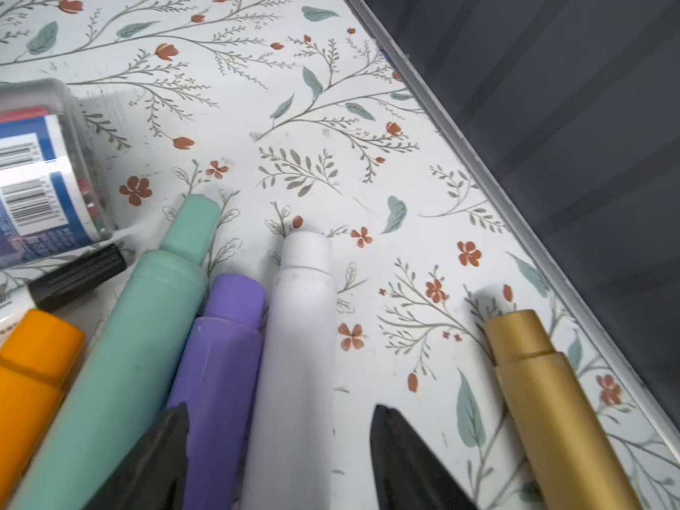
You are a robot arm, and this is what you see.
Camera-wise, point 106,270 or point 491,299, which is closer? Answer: point 106,270
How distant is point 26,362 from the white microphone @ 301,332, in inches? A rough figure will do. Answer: 4 inches
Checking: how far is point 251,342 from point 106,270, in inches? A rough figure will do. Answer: 3 inches
